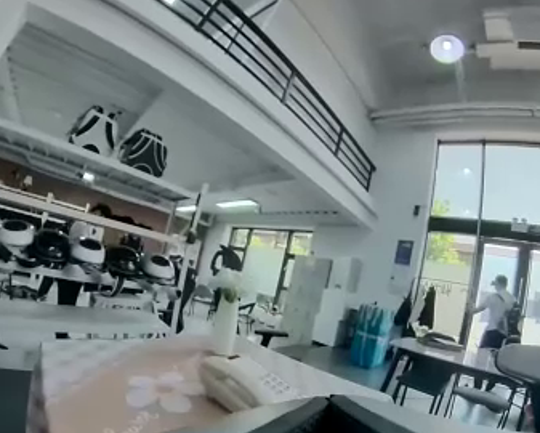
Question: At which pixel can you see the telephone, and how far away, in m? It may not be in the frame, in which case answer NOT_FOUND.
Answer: (239,376), 0.40 m

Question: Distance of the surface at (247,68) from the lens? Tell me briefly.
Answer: The surface at (247,68) is at a depth of 2.68 m.

